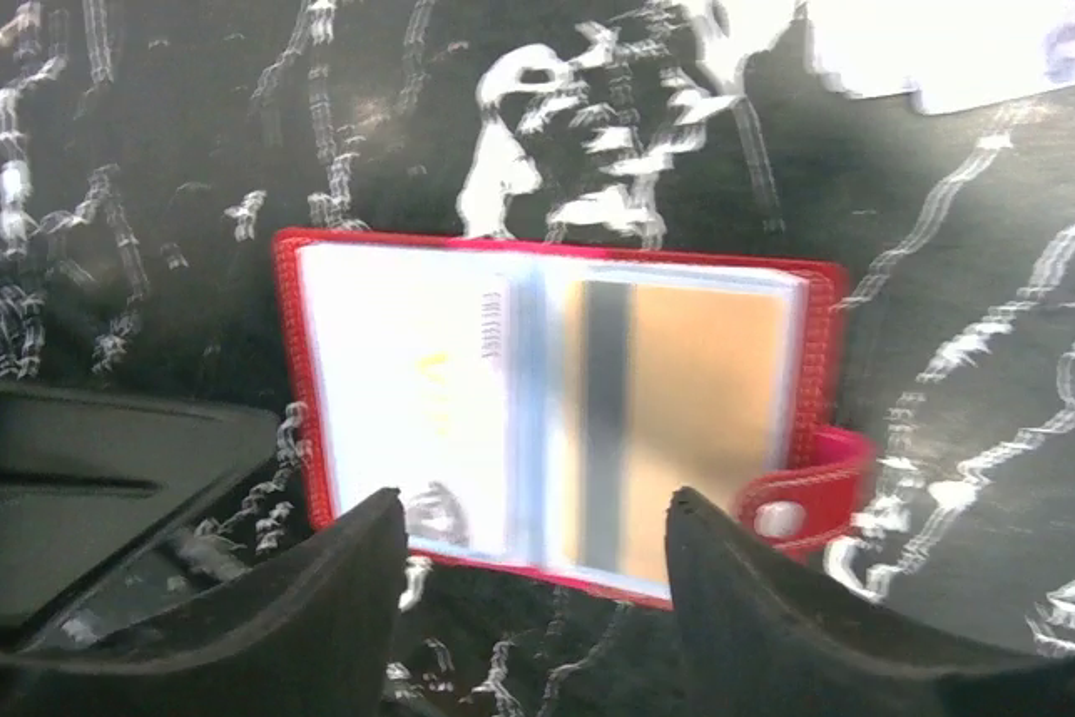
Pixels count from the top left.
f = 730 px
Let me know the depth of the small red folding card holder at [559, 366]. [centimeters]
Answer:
about 19.9 centimeters
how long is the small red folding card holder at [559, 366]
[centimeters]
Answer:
about 16.7 centimeters
